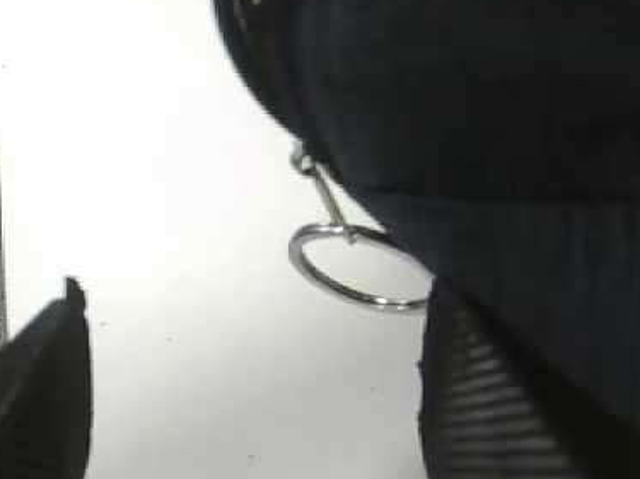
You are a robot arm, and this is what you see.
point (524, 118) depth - 10.0 centimetres.
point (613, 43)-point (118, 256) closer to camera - Point (613, 43).
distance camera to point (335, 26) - 9.3 centimetres.
